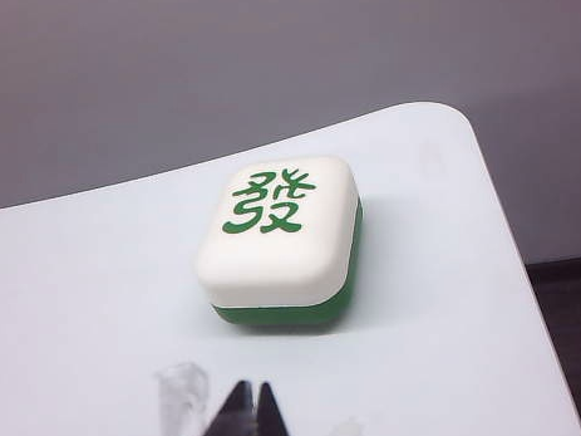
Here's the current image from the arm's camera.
**Determine whether the block at [277, 254] is within 90mm of the end-effector fingertips. (Y/N)**
N.

